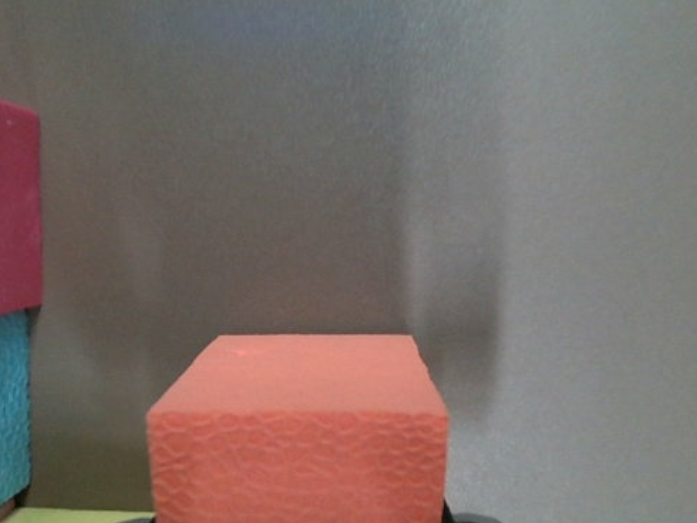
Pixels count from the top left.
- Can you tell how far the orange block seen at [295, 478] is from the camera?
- About 4.1 in from the camera.
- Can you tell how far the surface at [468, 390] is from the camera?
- About 6.7 in from the camera.
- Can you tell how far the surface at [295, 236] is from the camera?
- About 6.7 in from the camera.
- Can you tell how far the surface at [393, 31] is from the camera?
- About 6.6 in from the camera.
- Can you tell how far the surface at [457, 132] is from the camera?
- About 6.6 in from the camera.
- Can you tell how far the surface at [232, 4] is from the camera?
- About 6.6 in from the camera.
